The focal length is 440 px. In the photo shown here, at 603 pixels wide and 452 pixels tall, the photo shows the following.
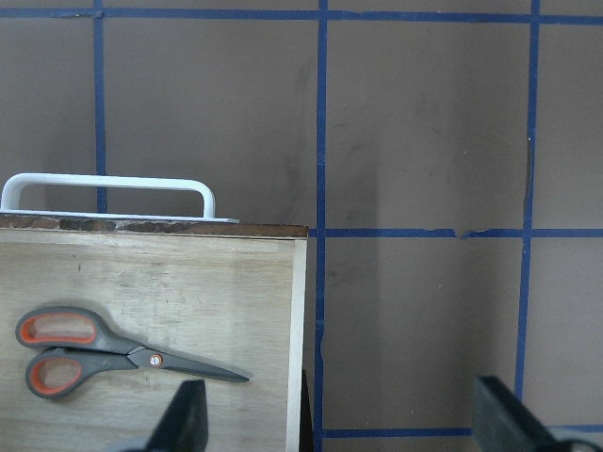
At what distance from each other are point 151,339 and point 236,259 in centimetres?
10.2

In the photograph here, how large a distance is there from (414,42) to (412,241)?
22.2 centimetres

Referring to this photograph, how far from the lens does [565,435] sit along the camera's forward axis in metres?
0.526

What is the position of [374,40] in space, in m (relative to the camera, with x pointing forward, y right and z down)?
(0.481, 0.075, -0.203)

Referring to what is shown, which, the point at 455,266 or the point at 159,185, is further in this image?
the point at 455,266

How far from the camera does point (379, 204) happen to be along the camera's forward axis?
49.6 centimetres

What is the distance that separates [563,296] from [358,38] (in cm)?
38.2

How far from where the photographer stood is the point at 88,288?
380mm

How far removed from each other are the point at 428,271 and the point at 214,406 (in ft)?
0.899

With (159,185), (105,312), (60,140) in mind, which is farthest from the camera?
(60,140)

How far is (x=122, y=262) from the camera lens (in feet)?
1.254

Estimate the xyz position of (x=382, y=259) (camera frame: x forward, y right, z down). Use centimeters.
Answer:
(50.1, 8.8, 4.2)

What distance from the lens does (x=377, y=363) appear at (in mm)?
510

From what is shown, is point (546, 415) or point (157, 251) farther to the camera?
point (546, 415)

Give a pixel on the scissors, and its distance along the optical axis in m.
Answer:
[105,347], 0.369 m

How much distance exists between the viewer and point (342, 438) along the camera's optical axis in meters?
0.517

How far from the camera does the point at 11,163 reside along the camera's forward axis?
0.479 metres

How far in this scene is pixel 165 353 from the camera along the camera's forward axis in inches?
14.76
